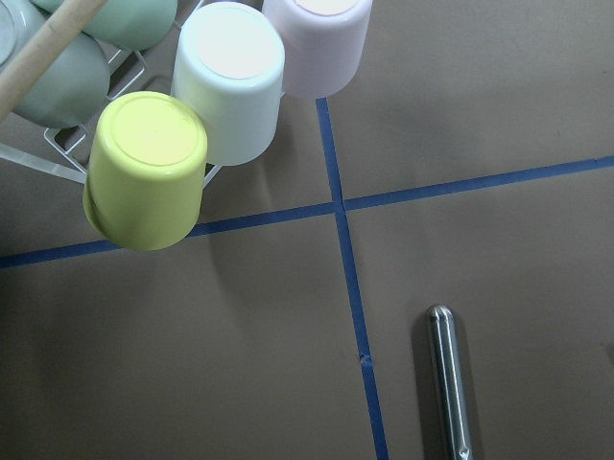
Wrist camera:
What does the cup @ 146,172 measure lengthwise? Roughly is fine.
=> About 10cm.
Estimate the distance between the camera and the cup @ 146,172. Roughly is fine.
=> 23cm from the camera.
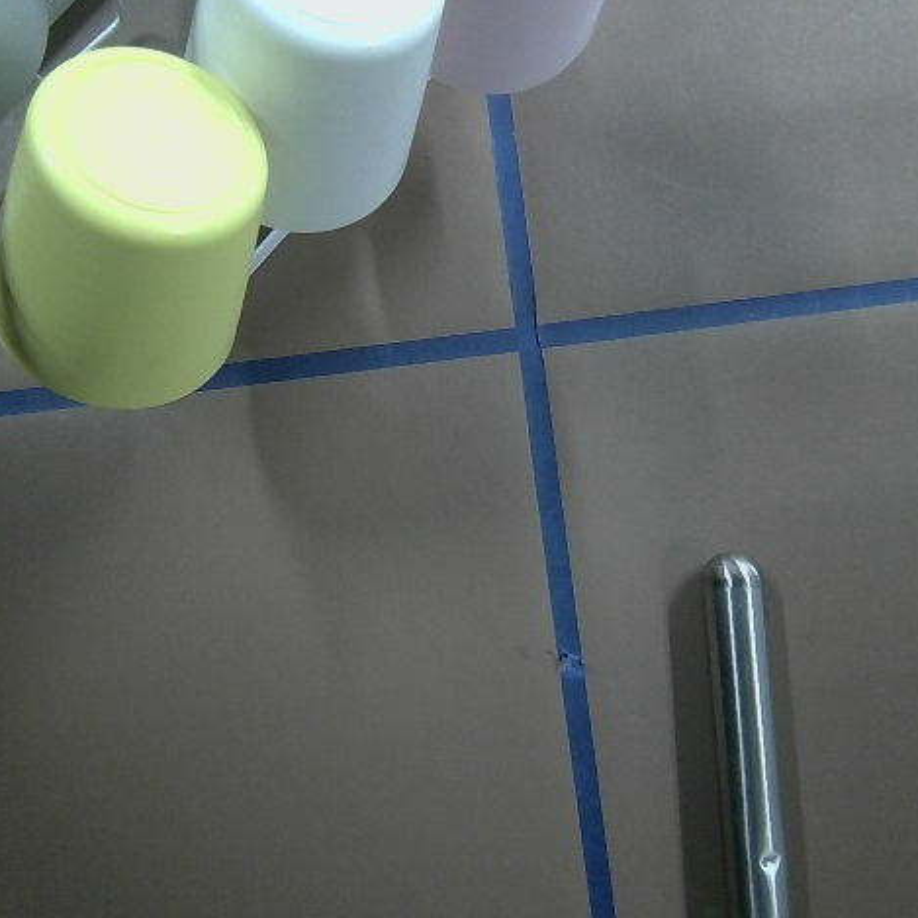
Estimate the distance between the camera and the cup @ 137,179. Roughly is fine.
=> 21cm from the camera.
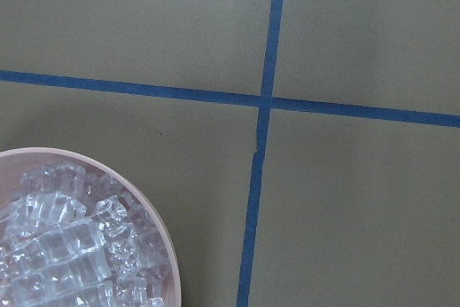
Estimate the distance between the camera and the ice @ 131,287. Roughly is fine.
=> 31cm from the camera.
